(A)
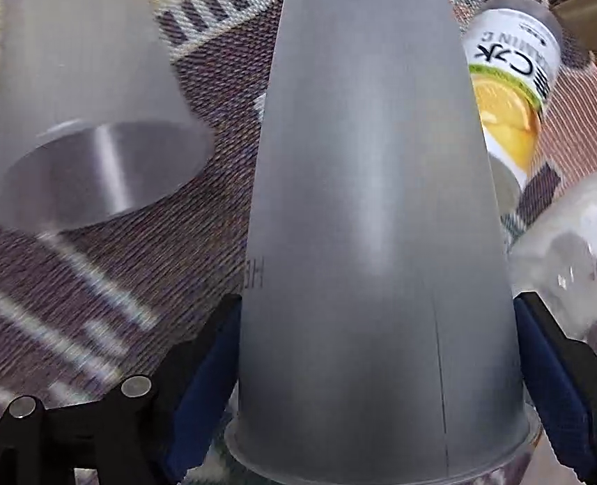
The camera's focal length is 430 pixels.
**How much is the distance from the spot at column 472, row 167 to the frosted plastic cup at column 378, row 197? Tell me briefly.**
Close to 30 mm.

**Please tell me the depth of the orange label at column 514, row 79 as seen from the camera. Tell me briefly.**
Somewhere near 183 mm.

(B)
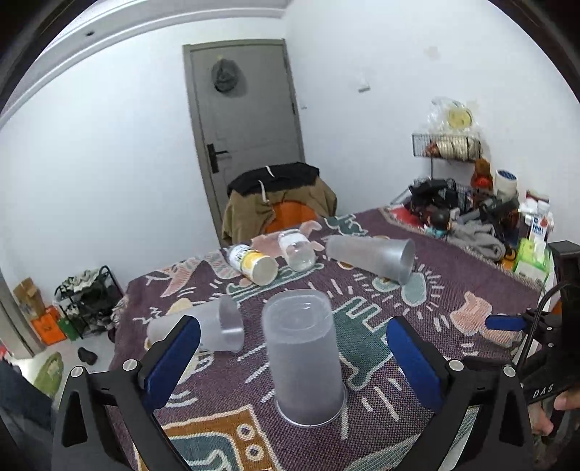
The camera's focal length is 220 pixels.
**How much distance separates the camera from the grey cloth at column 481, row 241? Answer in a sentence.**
It's roughly 401 mm from the lens.

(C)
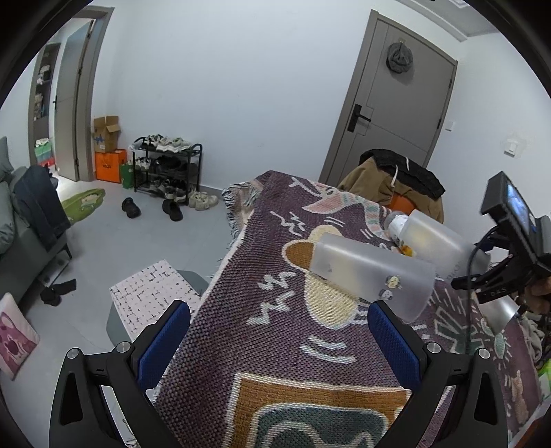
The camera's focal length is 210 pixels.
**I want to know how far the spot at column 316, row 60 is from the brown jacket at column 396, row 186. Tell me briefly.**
Roughly 1097 mm in a straight line.

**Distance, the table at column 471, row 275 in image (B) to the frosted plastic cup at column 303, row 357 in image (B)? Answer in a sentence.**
I'd say 417 mm.

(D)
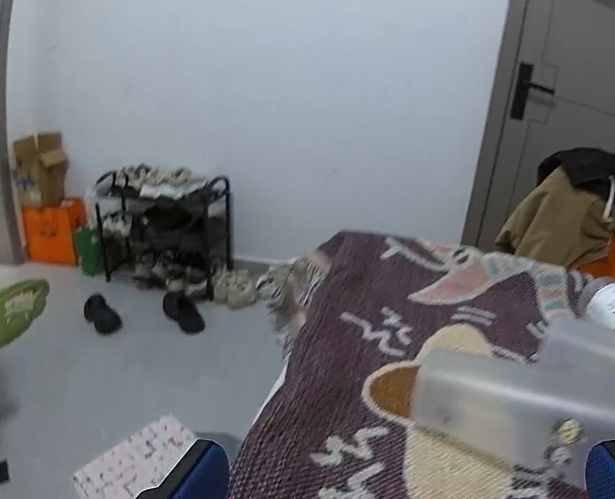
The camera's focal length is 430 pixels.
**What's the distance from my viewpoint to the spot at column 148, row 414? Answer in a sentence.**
It's 1232 mm away.

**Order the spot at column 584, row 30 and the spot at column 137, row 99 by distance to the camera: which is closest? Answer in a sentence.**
I'd say the spot at column 584, row 30.

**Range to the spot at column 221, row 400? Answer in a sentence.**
It's about 1307 mm away.

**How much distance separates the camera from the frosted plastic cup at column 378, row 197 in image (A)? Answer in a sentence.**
I'd estimate 96 mm.

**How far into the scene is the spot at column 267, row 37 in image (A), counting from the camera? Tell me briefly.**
Somewhere near 212 mm.

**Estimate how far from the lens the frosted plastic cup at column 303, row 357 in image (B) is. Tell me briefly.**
Close to 147 mm.

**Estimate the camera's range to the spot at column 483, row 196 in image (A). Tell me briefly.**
Roughly 104 mm from the viewpoint.

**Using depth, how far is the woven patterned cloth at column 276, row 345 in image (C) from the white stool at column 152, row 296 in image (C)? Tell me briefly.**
472 mm or so.

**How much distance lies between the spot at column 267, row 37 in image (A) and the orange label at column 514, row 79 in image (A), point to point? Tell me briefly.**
132 mm or so.

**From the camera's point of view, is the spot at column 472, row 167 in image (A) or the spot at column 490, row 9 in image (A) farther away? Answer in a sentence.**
I think the spot at column 490, row 9 in image (A).

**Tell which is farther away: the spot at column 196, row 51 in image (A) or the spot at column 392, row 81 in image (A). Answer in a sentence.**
It would be the spot at column 196, row 51 in image (A).

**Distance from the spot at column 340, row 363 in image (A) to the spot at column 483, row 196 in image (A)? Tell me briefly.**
approx 57 mm

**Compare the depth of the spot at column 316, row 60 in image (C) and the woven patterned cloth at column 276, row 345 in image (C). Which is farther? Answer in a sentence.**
I'd go with the spot at column 316, row 60 in image (C).

